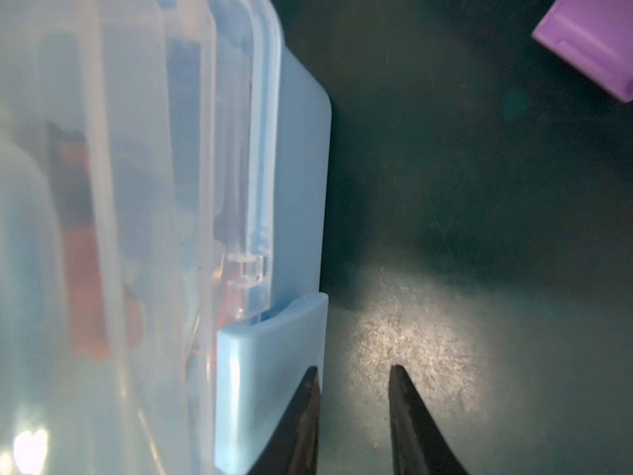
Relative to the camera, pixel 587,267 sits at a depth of 11.4 centimeters.
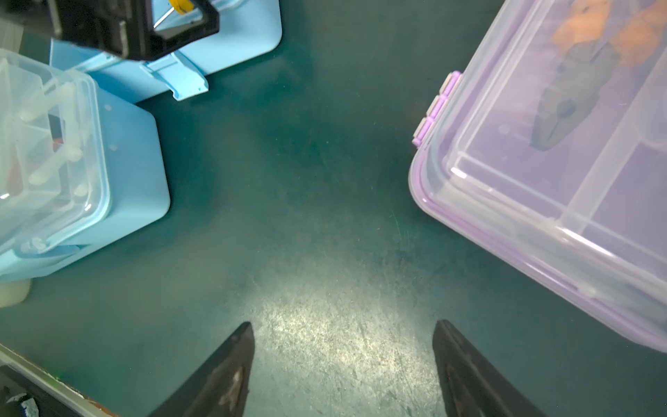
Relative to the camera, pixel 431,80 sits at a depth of 22.8 centimeters.
